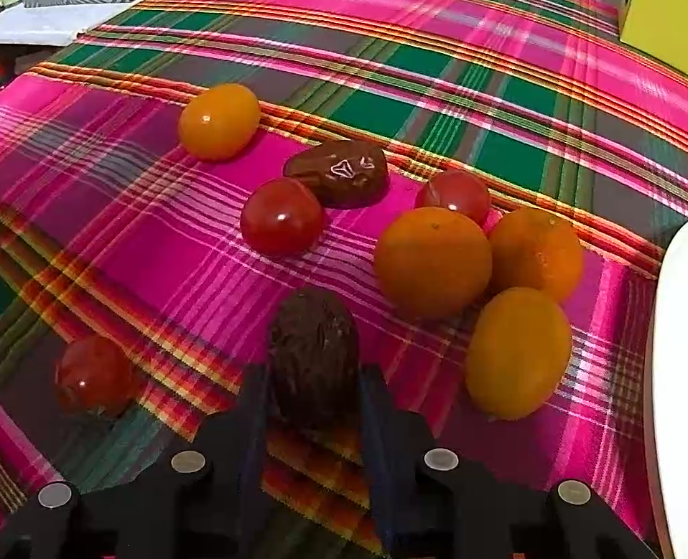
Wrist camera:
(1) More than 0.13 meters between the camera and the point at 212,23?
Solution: Yes.
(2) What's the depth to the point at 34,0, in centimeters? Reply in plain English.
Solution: The point at 34,0 appears at a camera distance of 44.9 centimeters.
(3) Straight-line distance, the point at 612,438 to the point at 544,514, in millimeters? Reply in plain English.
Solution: A straight line from the point at 612,438 to the point at 544,514 would be 72 millimeters long.
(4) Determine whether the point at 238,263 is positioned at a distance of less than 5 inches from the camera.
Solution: No.
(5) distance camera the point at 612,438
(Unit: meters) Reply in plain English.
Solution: The estimated depth of the point at 612,438 from the camera is 0.118 meters.
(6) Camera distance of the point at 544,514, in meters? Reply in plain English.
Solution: The distance from the camera to the point at 544,514 is 0.068 meters.
